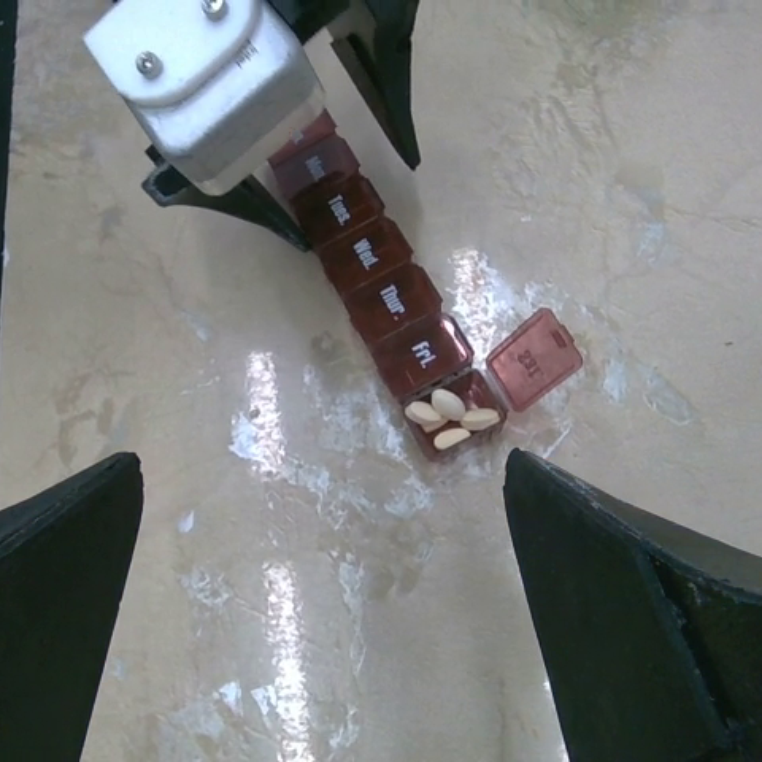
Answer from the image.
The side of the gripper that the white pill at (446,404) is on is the right.
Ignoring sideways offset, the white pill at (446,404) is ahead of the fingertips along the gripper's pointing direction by 8.2 cm.
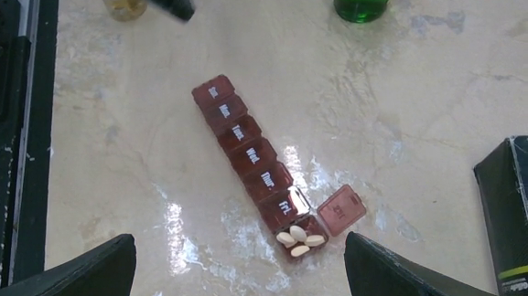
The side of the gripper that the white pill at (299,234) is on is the right.
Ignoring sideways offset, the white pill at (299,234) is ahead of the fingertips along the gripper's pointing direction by 8.4 cm.
